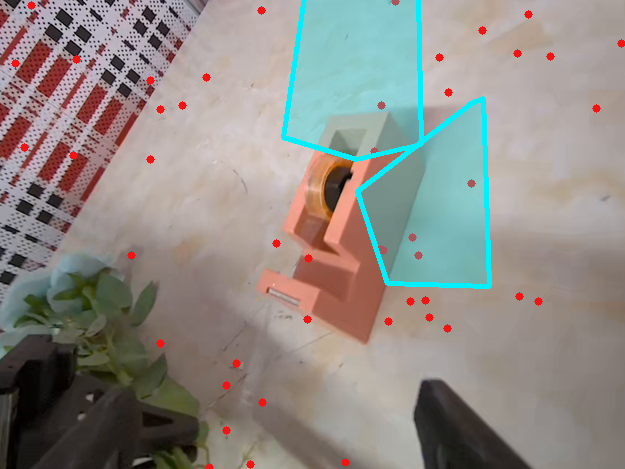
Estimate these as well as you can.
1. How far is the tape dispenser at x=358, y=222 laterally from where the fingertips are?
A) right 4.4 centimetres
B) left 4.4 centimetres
A)
